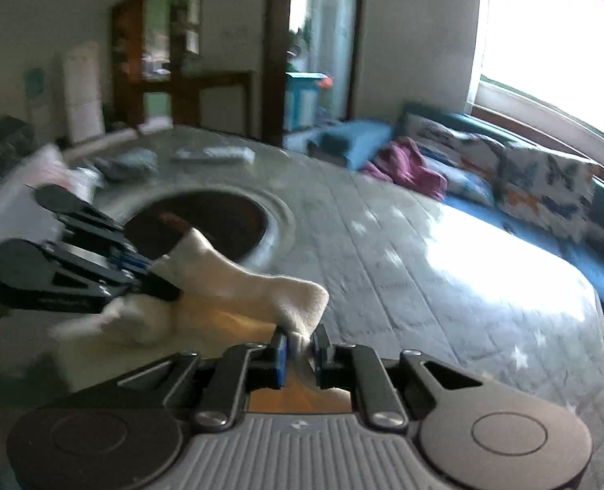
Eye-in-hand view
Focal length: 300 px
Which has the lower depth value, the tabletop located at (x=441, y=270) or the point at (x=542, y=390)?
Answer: point at (x=542, y=390)
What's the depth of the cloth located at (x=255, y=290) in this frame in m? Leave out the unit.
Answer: 0.17
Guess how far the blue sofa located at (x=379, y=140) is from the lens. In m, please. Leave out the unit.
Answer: 1.49
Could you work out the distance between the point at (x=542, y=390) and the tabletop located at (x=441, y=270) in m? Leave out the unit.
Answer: 0.20
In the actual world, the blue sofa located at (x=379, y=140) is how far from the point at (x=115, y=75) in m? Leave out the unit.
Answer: 3.48
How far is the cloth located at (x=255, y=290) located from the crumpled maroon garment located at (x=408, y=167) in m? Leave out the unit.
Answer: 1.34
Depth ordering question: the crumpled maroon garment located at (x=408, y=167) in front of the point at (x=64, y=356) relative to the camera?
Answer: No
